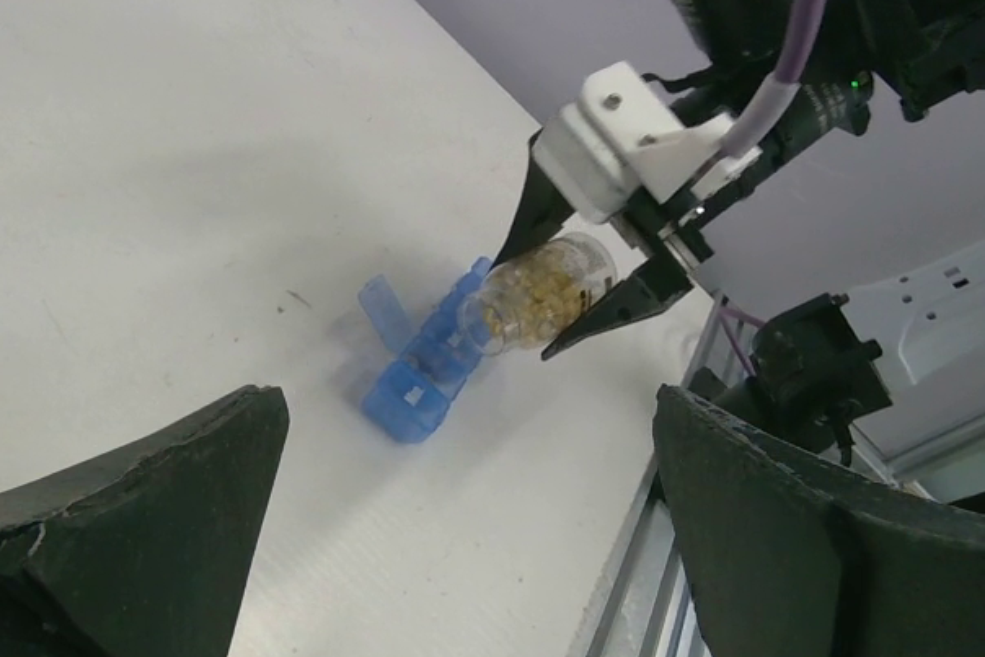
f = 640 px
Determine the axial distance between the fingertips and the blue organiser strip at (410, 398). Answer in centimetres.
9.9
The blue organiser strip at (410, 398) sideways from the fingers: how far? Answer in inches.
left by 1.1
